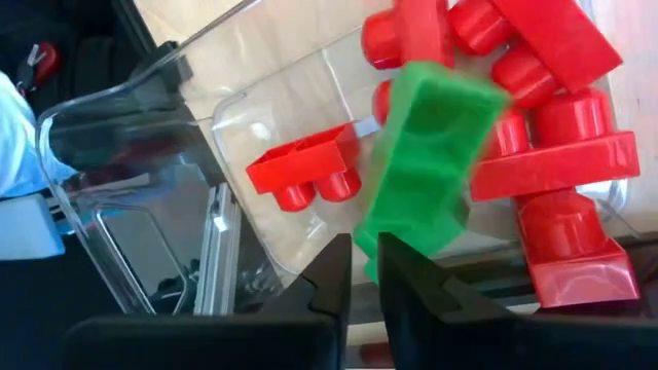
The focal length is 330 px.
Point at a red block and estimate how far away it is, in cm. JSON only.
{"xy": [309, 164], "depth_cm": 18.8}
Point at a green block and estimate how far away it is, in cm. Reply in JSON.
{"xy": [448, 106], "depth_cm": 12.4}
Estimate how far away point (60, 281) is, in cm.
60.3
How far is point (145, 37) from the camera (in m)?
0.239
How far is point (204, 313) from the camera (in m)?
0.214
